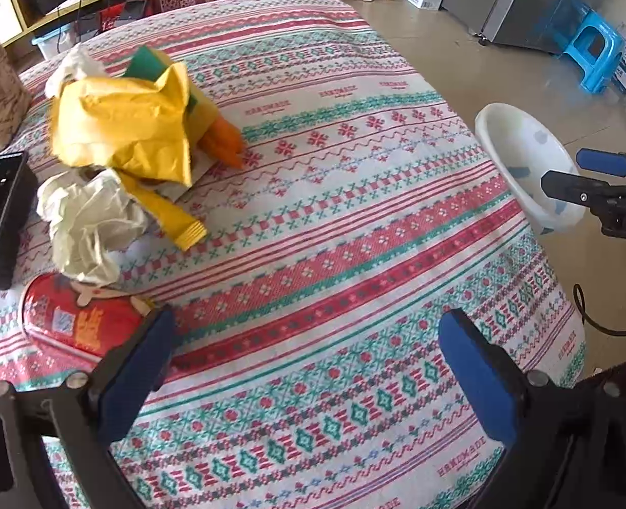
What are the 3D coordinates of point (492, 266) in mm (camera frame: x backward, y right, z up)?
(-221, 142, -12)

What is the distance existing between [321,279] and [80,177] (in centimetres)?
17.7

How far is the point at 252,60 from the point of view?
274mm

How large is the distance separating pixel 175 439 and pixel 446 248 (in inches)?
8.80

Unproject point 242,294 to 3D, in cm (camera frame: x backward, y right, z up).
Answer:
(-19.2, -4.3, -2.5)

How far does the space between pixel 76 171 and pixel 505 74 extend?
1364 mm

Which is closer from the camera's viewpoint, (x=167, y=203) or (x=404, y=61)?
(x=167, y=203)

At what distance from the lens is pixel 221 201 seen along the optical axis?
21.2 centimetres

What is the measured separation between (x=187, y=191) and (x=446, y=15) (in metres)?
1.55

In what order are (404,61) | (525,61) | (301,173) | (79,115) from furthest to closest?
1. (525,61)
2. (404,61)
3. (301,173)
4. (79,115)

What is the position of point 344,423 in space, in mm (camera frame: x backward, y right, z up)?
(-169, 19, -102)

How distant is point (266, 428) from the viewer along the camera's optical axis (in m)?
0.16

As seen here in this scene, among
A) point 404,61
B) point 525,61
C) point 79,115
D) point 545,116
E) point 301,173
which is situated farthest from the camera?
point 525,61

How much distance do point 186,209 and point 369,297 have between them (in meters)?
0.14

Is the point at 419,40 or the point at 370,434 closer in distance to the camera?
the point at 370,434

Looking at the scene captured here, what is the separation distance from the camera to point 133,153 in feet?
0.53

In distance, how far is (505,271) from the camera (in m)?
0.22

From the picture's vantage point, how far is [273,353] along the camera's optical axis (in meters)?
0.18

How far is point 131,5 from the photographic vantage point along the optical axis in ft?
2.02

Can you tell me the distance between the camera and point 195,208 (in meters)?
0.21

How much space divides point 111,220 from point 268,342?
0.12 metres

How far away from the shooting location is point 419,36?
917 millimetres

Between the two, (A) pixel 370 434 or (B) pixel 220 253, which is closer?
(A) pixel 370 434
